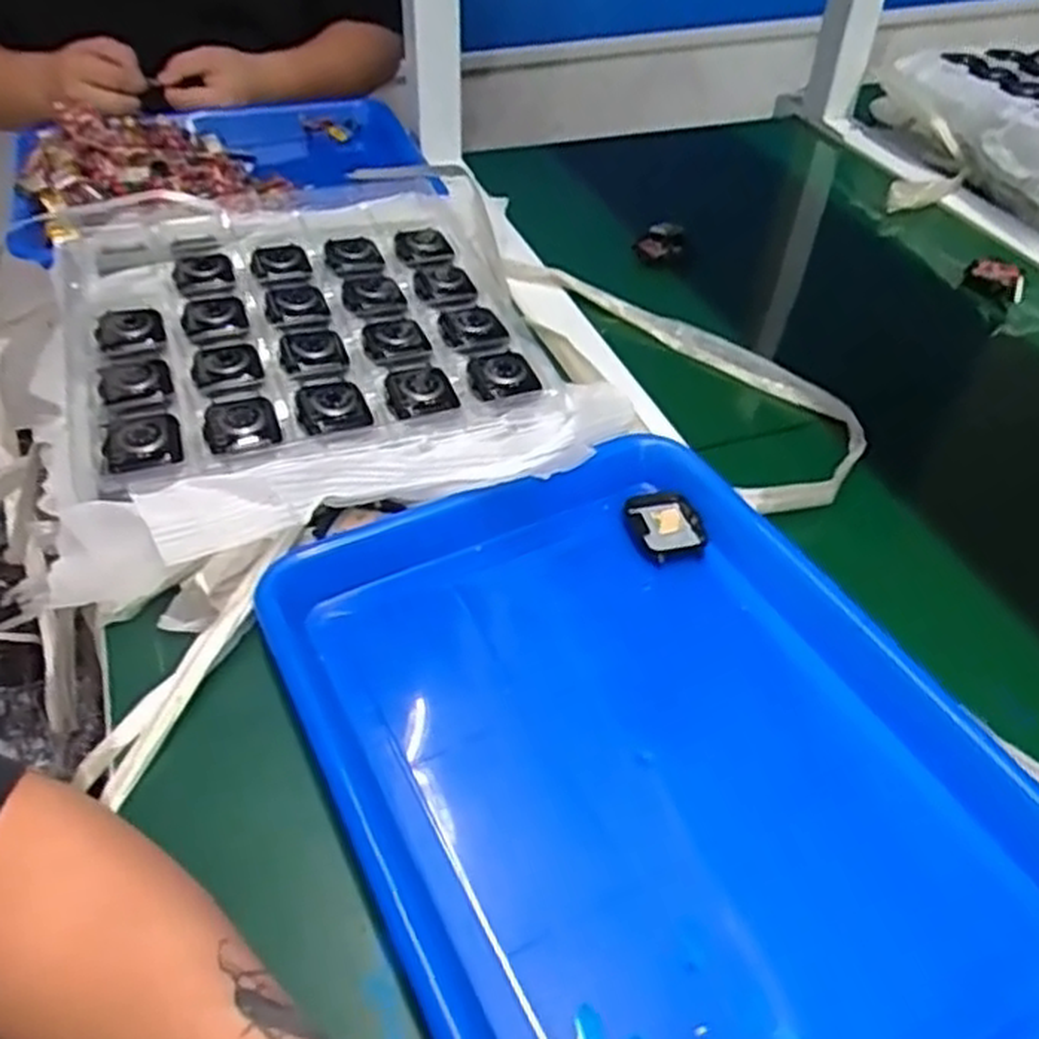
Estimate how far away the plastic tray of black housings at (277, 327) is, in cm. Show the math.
Edge pixels: (72, 472), (557, 374)
Real size ≈ 33.3 cm
Apparent size = √((557 − 72)² + (472 − 374)²) = 495 px
Focal length ≈ 880 px
Distance from the camera = focal length × real size / apparent size = 880 × 33.3 / 495 = 59.2 cm
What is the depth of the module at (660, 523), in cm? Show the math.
Edge pixels: (626, 526), (703, 526)
Real size ≈ 4.2 cm
Apparent size = 703 − 626 = 77 px
Distance from the camera = focal length × real size / apparent size = 880 × 4.2 / 77 = 48.0 cm
